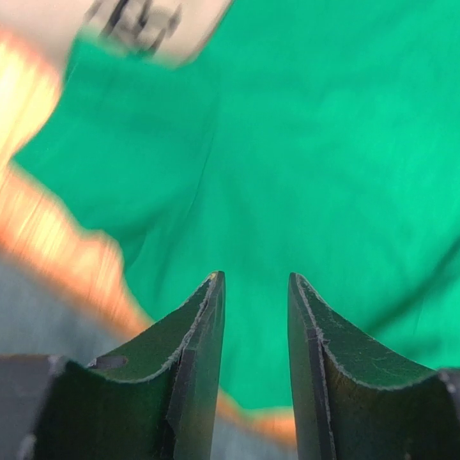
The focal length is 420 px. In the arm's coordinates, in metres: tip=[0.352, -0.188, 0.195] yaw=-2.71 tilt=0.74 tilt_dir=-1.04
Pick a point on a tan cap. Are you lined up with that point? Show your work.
Tan cap: at (160, 29)
Going straight down, the gripper lands at: (278, 226)
Offset right in the image ≈ -0.088 m
Offset up in the image ≈ 0.145 m
Image right, in the arm's axes = (cos(yaw), sin(yaw)) = (cos(-2.71), sin(-2.71)) = (-0.908, -0.418)
Image up, in the arm's axes = (-sin(yaw), cos(yaw)) = (0.418, -0.908)
Move = offset right × image right + offset up × image up = -0.088 × (-0.908, -0.418) + 0.145 × (0.418, -0.908) = (0.141, -0.095) m
Goal = tip + move = (0.352, -0.188) + (0.141, -0.095) = (0.493, -0.283) m
Length of the move = √(0.141² + (-0.095)²) = 0.170 m
Lined up (within 0.02 m)? 0.170 ≥ 0.02, so no
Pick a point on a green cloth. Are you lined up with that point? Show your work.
Green cloth: at (396, 147)
Going straight down, the gripper lands at: (278, 226)
Offset right in the image ≈ 0.088 m
Offset up in the image ≈ 0.061 m
Image right, in the arm's axes = (cos(yaw), sin(yaw)) = (cos(-2.71), sin(-2.71)) = (-0.908, -0.418)
Image up, in the arm's axes = (-sin(yaw), cos(yaw)) = (0.418, -0.908)
Move = offset right × image right + offset up × image up = 0.088 × (-0.908, -0.418) + 0.061 × (0.418, -0.908) = (-0.054, -0.092) m
Goal = tip + move = (0.352, -0.188) + (-0.054, -0.092) = (0.298, -0.280) m
Length of the move = √((-0.054)² + (-0.092)²) = 0.107 m
Lined up (within 0.02 m)? 0.107 ≥ 0.02, so no
